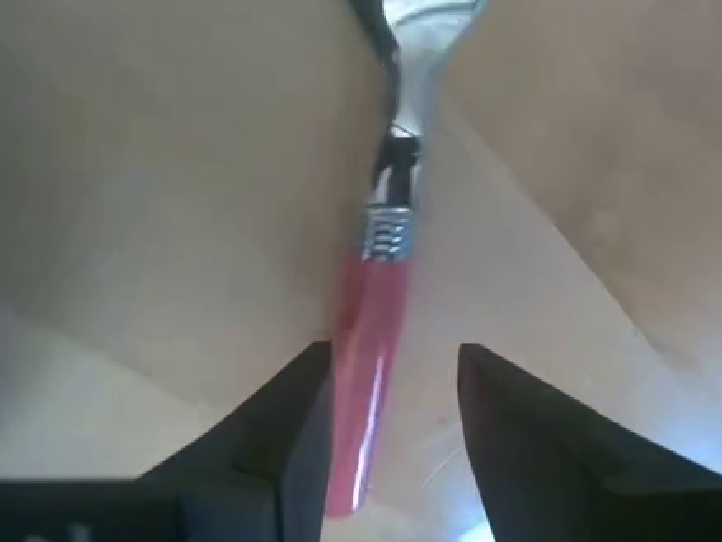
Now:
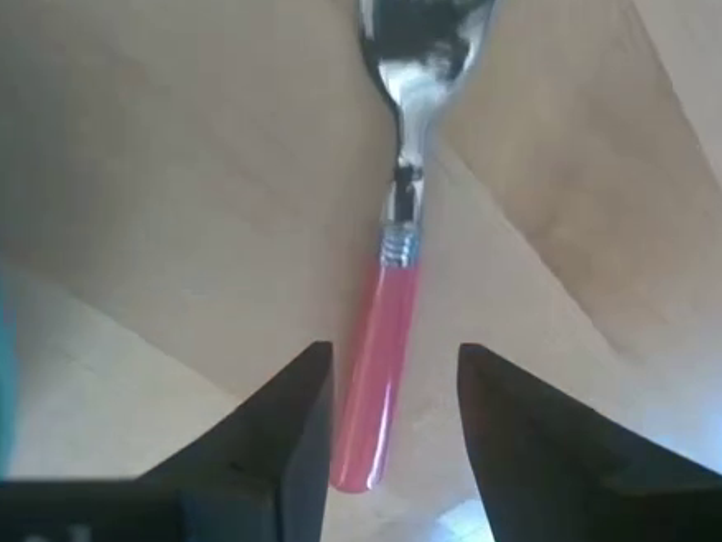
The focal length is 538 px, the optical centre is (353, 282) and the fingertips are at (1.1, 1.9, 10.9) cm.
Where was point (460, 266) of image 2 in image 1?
[470, 259]
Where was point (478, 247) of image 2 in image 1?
[492, 237]
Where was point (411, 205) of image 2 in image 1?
[407, 183]
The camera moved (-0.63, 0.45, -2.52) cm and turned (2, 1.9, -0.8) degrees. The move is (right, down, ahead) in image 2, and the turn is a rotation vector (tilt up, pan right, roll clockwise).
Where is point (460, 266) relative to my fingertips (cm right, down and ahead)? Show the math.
Match in image 1: (470, 259)
Lens distortion: small, but there's too little parallax to triangulate reliably
Depth by eye ≈ 14.7 cm
Right of the camera = (x - centre x) · depth / focal length = (460 - 353) · 14.7 / 538 = 2.9 cm
Down from the camera = (y - centre y) · depth / focal length = (266 - 282) · 14.7 / 538 = -0.4 cm
From the fingertips = (right, down, depth) - fingertips = (2.9, -0.4, 14.7) - (1.1, 1.9, 10.9) = (1.8, -2.3, 3.8) cm
Between the fingers? no
